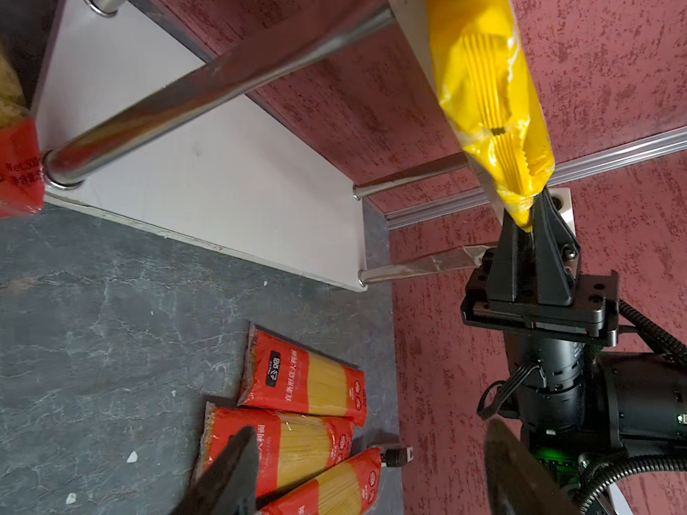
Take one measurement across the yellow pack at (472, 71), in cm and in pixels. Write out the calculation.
Real size ~ 3.1 cm
Opposite edges: (435, 82), (525, 57)
Apparent size = sqrt((525 - 435)**2 + (82 - 57)**2) = 93 px
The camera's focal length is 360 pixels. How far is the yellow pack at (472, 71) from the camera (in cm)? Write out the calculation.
Distance = focal length * real size / apparent size = 360 * 3.1 / 93 = 12.0 cm
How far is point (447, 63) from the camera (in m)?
0.121
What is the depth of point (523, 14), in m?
0.510
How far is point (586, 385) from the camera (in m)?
0.268
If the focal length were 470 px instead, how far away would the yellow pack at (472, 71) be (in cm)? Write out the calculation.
Distance = focal length * real size / apparent size = 470 * 3.1 / 93 = 15.7 cm
